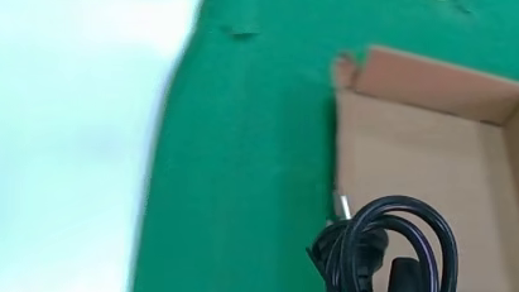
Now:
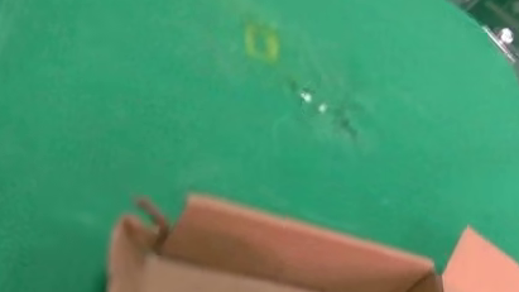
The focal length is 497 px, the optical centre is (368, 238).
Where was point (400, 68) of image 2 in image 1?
out of view
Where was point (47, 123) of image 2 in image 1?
[282, 23]
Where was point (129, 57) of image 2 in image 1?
out of view
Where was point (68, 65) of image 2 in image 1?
out of view
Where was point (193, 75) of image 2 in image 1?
out of view
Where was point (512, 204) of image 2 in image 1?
out of view
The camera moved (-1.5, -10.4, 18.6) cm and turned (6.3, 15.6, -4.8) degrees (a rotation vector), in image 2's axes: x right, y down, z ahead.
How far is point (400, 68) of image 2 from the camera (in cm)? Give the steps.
In image 1: out of view, so can't triangulate
Depth ~ 56.4 cm
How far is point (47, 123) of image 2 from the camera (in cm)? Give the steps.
In image 1: (282, 23)
Lens distortion: too large to triangulate
Depth ~ 28.3 cm
